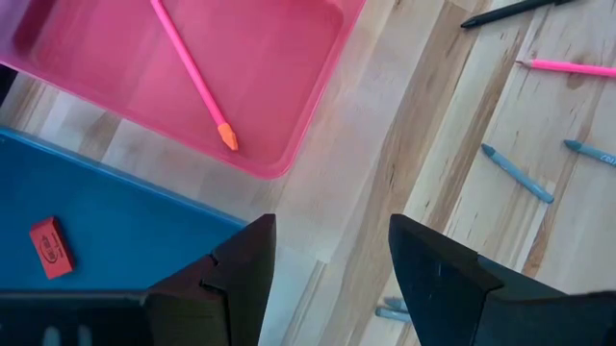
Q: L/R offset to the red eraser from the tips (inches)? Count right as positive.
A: -9.0
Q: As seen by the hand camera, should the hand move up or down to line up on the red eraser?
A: down
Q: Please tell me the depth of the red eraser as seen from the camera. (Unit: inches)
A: 10.2
